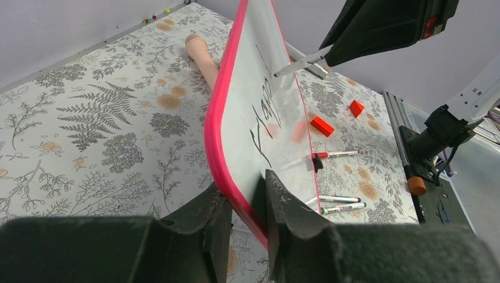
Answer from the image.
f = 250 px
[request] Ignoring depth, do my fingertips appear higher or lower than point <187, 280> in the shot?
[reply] In the shot, the fingertips appear higher than point <187, 280>.
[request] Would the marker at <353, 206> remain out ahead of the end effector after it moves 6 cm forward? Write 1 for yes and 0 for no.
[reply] 1
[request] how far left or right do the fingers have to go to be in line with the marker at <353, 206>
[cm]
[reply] About 17.7 cm right, I think.
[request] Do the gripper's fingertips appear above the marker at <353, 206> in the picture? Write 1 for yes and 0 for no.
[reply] 1.
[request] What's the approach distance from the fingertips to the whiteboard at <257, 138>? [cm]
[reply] Something like 2.2 cm.
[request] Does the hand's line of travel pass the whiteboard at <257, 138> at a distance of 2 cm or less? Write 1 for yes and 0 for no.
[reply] 1
